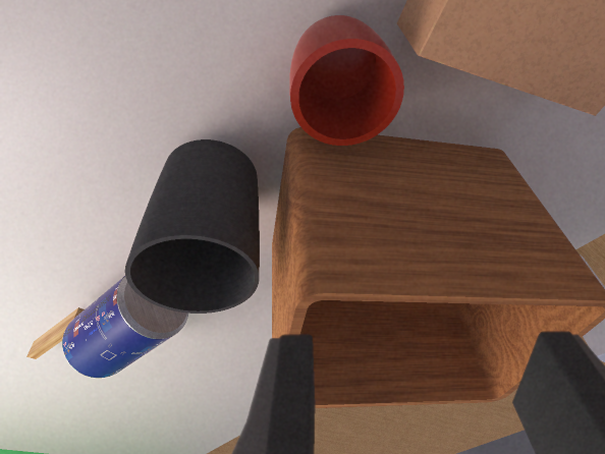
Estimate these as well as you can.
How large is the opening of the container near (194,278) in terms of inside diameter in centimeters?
7.6

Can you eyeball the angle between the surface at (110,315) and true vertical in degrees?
33

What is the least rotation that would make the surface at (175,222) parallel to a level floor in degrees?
89

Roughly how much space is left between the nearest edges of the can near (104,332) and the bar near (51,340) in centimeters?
0.8

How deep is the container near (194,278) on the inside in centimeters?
9.6

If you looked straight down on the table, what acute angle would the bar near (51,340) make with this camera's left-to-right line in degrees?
41

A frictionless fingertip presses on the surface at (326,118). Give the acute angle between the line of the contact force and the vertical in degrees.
87

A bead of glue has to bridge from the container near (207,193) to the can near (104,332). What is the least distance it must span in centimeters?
8.8

